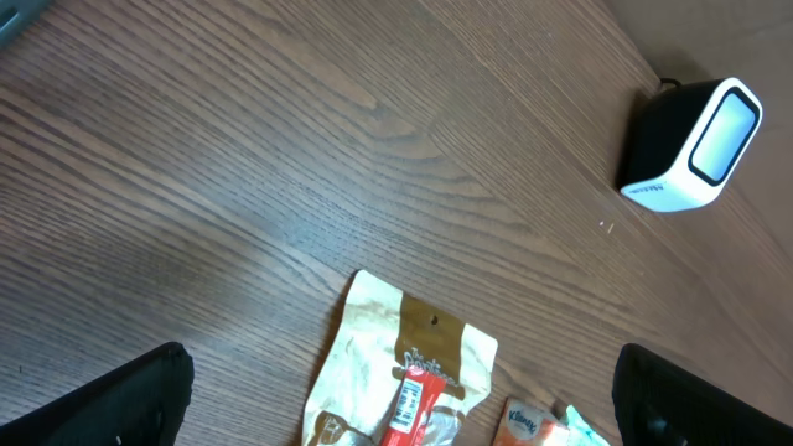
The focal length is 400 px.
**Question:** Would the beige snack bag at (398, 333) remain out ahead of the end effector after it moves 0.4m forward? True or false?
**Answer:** False

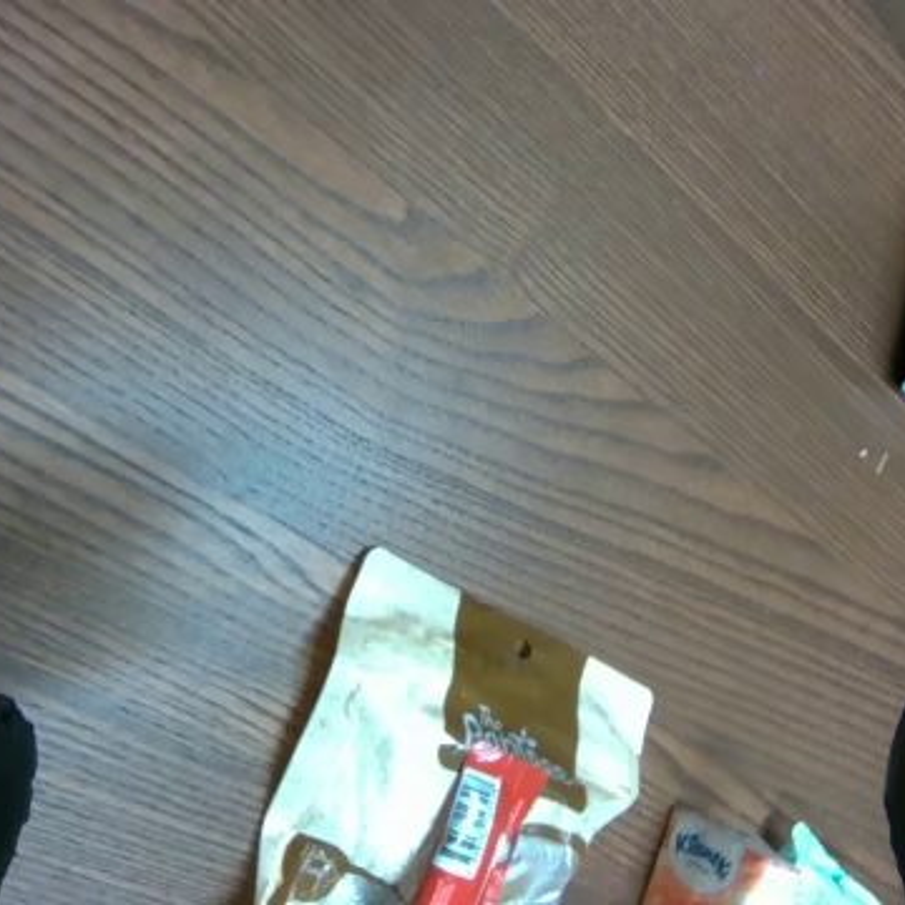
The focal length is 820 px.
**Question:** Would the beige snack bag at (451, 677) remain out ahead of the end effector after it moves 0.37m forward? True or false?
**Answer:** False

